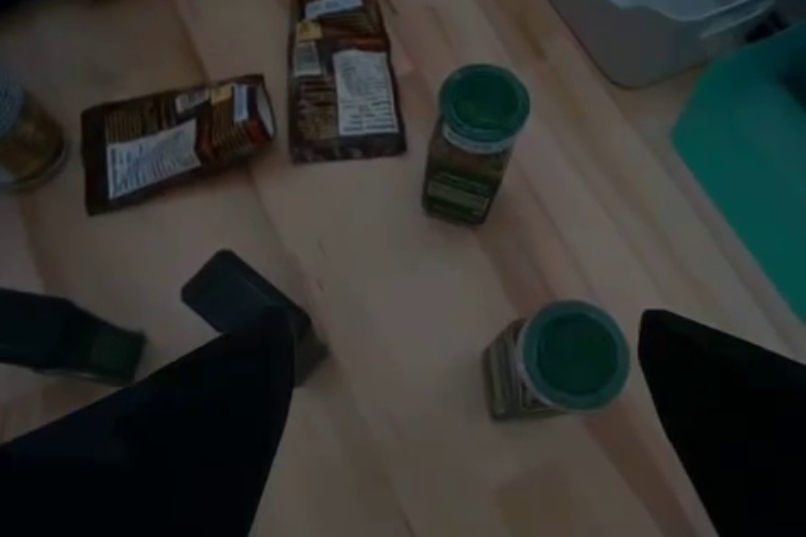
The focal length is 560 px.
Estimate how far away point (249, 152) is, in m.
0.349
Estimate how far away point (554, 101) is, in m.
0.400
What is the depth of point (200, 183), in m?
0.359
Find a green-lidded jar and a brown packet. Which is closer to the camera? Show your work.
Green-lidded jar: pixel (483, 92), depth ≈ 27.1 cm
Brown packet: pixel (346, 127), depth ≈ 37.6 cm
Compare the depths: 27.1 < 37.6
Closer to the camera: green-lidded jar
